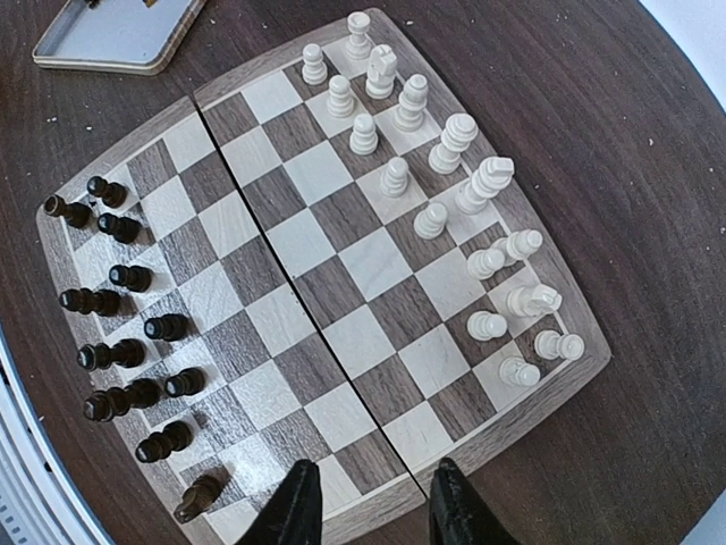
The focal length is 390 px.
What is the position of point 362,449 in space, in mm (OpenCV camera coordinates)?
(-3, 96, 192)

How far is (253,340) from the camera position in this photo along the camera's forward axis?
7.76 inches

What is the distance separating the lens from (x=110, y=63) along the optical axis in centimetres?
23.3

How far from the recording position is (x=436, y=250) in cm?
20.8

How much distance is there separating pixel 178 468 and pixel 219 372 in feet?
0.22

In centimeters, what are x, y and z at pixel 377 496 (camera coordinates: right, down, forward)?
(0.5, 12.6, 18.8)

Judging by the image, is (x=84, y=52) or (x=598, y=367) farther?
(x=84, y=52)

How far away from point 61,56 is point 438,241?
0.38 metres

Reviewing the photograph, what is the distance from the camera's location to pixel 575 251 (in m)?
0.24

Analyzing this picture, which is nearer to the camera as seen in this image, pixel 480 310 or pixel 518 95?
pixel 480 310

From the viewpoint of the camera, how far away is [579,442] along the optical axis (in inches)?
8.71

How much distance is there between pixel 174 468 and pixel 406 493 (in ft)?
0.44

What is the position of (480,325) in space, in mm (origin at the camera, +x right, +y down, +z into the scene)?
(57, 28, 189)

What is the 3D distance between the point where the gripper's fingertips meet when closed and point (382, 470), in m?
0.11

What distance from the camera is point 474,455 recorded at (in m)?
0.19

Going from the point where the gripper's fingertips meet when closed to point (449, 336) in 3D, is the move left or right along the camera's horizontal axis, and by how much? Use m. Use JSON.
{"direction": "right", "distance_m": 0.042}

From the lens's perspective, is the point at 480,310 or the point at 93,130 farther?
the point at 93,130

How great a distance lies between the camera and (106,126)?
0.24 m

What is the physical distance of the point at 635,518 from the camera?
0.701 ft

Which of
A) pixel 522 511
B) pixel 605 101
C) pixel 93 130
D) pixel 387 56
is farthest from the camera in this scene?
pixel 605 101

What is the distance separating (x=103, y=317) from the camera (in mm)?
195

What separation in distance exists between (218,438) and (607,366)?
10.07 inches

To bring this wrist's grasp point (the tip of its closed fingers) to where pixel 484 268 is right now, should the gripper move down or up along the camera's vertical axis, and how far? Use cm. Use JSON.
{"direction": "up", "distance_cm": 5.5}

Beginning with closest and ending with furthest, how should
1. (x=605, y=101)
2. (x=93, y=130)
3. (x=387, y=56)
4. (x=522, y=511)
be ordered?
(x=387, y=56), (x=522, y=511), (x=93, y=130), (x=605, y=101)

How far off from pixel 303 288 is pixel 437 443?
0.365 ft

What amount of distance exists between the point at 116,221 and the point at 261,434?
0.465 ft

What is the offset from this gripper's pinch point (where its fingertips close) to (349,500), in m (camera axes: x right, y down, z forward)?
(-0.012, 0.073, 0.095)
